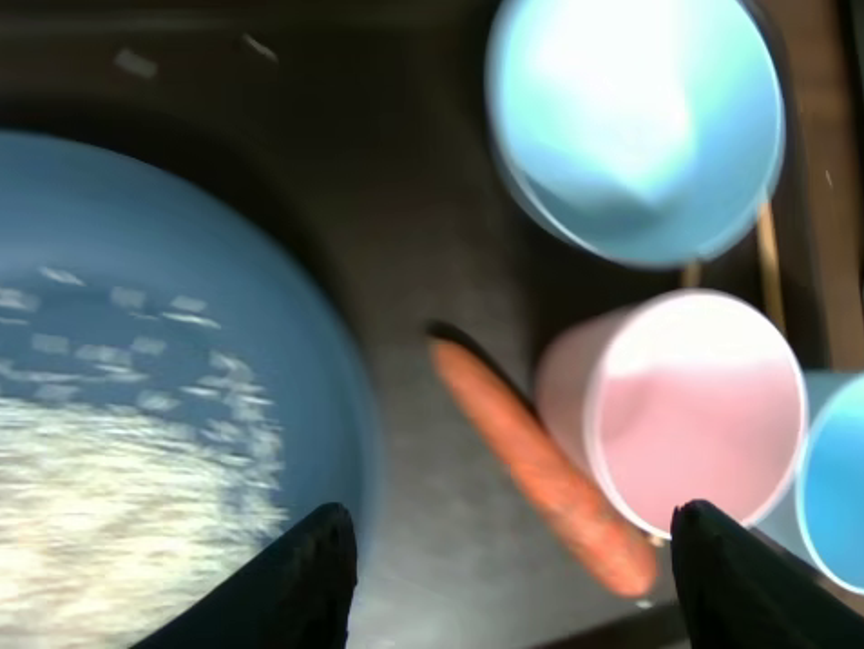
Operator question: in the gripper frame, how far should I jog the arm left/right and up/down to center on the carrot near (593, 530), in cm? right by 3.1 cm, down by 10.3 cm
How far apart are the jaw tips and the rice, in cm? 17.6 cm
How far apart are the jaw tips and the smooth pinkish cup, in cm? 15.8 cm
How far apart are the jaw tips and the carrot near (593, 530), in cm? 14.8 cm
